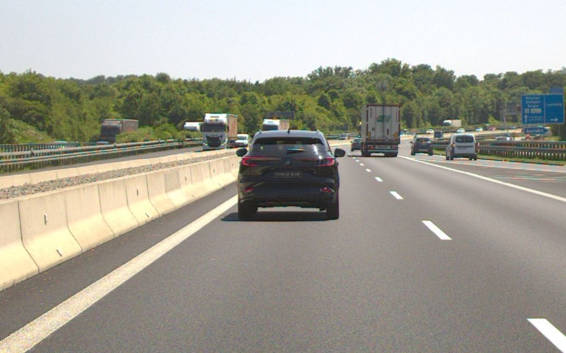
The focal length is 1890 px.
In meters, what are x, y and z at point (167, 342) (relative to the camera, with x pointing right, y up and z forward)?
(-0.83, -1.19, 13.73)

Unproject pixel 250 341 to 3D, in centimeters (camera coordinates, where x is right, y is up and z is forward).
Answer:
(-24, -119, 1379)

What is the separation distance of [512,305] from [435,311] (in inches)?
35.0

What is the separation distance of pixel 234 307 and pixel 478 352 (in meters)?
3.89

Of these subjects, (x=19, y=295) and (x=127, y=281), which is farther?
(x=127, y=281)

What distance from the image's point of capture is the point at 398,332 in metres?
14.4

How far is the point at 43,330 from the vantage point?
14.6 m

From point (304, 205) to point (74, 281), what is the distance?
13083 mm

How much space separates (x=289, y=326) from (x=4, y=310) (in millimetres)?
2750

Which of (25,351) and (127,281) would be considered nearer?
(25,351)

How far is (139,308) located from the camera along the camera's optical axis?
1612cm

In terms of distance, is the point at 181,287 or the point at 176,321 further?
the point at 181,287

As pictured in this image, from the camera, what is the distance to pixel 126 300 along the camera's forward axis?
1713cm

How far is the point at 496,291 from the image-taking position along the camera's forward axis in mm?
17946

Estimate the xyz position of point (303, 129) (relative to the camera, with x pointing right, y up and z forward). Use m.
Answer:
(0.36, 0.81, 32.67)

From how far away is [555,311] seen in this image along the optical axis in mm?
16006

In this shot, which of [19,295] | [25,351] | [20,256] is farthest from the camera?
[20,256]

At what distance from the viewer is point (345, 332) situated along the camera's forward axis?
1438 cm

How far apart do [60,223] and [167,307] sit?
5.80 meters

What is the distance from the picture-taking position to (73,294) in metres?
17.7

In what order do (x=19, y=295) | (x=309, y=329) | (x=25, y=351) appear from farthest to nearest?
(x=19, y=295) → (x=309, y=329) → (x=25, y=351)

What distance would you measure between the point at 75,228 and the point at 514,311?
8.29 meters

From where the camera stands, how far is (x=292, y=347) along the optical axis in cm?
1332
